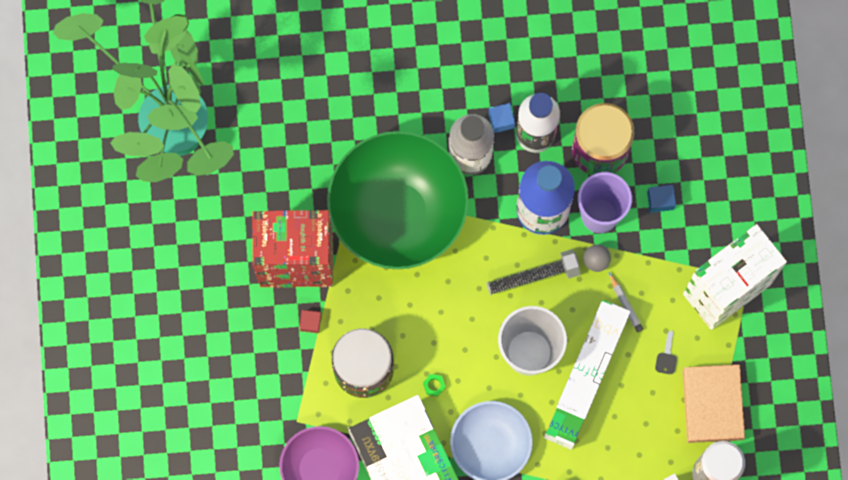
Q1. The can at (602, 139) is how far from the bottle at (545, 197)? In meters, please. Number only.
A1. 0.13

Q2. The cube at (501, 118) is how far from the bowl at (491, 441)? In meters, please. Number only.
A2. 0.42

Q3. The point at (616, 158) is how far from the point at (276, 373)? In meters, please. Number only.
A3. 0.52

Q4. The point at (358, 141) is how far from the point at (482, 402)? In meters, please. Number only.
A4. 0.38

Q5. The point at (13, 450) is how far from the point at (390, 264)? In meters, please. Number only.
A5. 1.08

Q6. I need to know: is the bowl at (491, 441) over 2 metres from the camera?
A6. Yep

